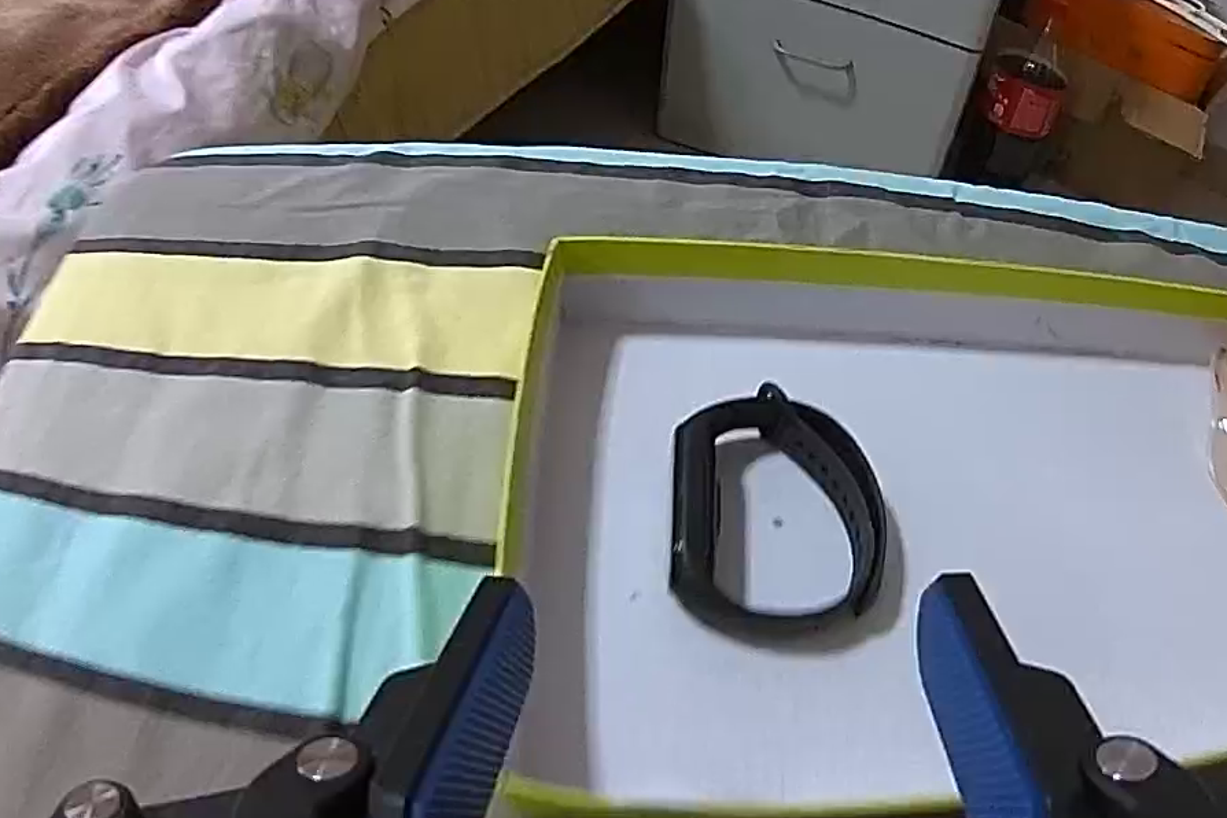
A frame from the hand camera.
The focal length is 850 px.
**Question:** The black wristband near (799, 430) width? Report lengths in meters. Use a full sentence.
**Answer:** In reality, the black wristband near (799, 430) is 0.053 meters wide.

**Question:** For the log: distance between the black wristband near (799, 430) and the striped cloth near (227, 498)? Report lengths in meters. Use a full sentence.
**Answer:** Measured point to point, the black wristband near (799, 430) and the striped cloth near (227, 498) are 0.158 meters apart.

